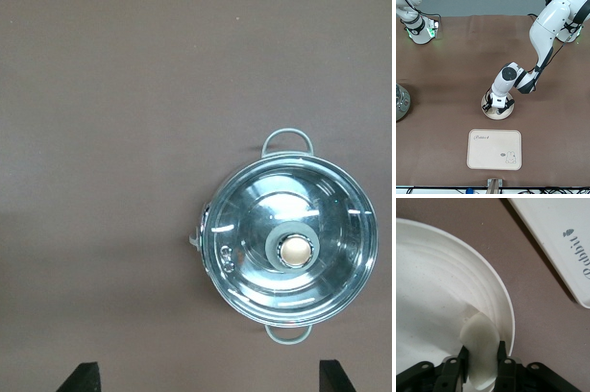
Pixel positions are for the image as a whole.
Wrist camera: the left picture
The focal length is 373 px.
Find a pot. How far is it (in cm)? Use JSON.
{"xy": [289, 249], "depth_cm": 46.4}
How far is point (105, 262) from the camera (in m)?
0.651
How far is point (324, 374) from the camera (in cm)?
14.2
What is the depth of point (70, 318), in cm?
66.5
